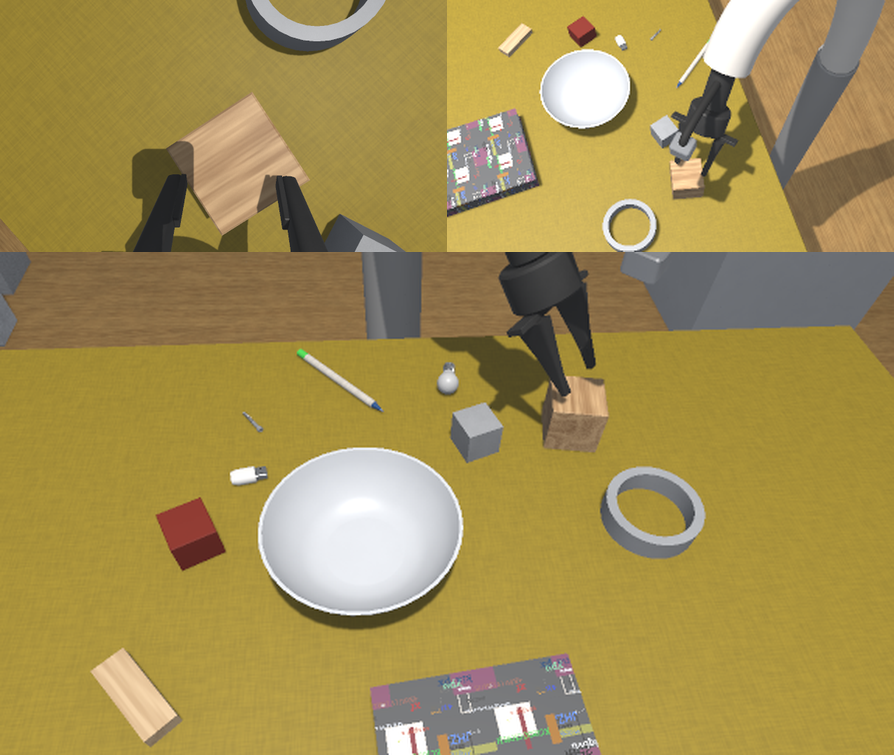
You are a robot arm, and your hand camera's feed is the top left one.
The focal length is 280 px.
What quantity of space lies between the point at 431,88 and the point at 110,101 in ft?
0.778

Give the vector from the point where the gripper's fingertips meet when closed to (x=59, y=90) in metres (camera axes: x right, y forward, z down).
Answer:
(-0.132, 0.079, -0.054)

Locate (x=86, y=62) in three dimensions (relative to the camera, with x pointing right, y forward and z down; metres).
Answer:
(-0.106, 0.213, -0.049)

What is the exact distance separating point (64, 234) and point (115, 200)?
4.9cm

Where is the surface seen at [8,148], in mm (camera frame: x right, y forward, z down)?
(-170, 217, 17)

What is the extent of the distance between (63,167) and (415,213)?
26.6 centimetres

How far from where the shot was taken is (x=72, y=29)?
214 millimetres

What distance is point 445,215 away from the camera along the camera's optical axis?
0.197 m

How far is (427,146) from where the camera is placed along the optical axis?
198mm

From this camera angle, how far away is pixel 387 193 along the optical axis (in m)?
0.200

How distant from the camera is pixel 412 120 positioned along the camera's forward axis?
19.8 centimetres

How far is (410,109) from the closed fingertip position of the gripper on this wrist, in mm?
151

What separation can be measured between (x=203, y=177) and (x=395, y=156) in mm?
144

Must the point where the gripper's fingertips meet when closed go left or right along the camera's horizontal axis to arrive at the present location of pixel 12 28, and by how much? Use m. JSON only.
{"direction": "left", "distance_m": 0.170}

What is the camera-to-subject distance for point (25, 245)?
8.53 inches

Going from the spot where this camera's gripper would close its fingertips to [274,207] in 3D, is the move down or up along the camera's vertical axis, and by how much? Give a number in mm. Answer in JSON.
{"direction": "down", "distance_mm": 34}

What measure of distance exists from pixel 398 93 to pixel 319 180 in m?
0.085

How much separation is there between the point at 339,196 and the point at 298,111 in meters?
0.068

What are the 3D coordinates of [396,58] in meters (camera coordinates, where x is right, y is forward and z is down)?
(0.125, 0.199, -0.049)

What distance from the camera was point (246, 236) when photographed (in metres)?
0.206

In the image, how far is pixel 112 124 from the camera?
0.212 meters

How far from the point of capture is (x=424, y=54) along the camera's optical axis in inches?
7.79
